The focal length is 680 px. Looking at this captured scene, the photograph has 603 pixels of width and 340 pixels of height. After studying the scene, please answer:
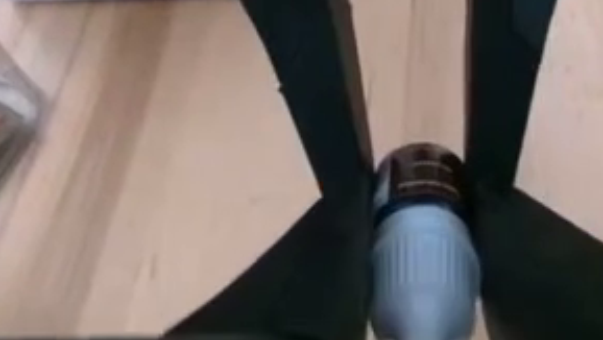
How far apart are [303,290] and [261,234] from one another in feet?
0.575

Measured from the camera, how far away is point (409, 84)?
10.02 inches

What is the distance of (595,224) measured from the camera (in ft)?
0.679

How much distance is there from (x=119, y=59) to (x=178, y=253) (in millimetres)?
108

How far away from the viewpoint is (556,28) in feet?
0.803

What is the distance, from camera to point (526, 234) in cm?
8.2

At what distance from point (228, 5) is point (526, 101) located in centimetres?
22.3

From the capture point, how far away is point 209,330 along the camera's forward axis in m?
0.064

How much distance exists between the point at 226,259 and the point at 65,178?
0.087 meters

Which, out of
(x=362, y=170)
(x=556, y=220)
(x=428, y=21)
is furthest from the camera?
(x=428, y=21)

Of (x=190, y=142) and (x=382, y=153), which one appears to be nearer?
(x=382, y=153)

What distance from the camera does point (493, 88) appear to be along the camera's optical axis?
0.105m

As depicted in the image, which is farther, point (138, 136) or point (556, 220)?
point (138, 136)

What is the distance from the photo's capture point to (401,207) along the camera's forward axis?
0.103 m

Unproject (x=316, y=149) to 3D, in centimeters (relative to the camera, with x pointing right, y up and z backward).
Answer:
(0.3, 0.4, -11.3)

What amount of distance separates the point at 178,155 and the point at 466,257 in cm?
19.3

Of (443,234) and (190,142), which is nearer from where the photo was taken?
(443,234)

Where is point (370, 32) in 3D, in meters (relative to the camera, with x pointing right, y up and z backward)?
(0.029, 0.057, -0.273)

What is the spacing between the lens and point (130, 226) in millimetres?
266

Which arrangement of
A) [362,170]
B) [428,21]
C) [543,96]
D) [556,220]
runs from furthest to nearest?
[428,21] → [543,96] → [362,170] → [556,220]

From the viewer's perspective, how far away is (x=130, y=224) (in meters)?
0.266

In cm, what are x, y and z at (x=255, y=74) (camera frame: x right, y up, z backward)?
(-1.9, 4.0, -28.2)

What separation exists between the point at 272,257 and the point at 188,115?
211 mm
